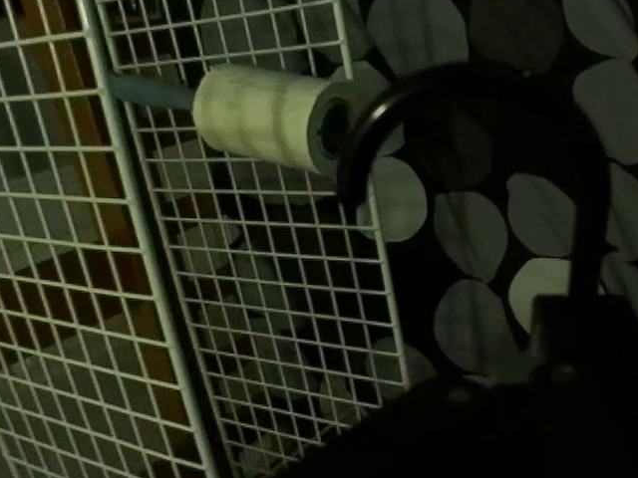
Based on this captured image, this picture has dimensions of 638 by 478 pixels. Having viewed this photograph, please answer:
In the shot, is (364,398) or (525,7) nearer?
(525,7)

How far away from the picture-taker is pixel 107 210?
0.807 m

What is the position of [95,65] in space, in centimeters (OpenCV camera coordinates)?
(-10.4, -8.2, 37.6)

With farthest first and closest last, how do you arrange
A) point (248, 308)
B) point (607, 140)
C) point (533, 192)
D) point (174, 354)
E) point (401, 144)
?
point (248, 308) > point (401, 144) > point (533, 192) > point (607, 140) > point (174, 354)

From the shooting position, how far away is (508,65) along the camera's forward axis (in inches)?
23.14

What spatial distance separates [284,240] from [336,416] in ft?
0.712

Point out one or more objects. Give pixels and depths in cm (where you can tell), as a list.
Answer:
- black hanger (592, 198)
- lint roller (257, 114): 49.7 cm

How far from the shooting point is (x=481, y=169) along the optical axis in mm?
644

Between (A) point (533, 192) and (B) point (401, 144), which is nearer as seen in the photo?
(A) point (533, 192)

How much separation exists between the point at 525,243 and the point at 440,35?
0.194 metres

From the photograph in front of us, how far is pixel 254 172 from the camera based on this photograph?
0.773 m

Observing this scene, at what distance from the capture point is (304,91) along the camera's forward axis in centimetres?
48.5

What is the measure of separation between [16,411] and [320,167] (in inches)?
13.14

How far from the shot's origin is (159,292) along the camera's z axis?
1.321 ft

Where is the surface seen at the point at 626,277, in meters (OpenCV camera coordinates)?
(0.255, 0.031, 0.577)

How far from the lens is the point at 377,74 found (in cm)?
66.8

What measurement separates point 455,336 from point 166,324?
38.9 centimetres

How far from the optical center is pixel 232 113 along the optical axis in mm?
508
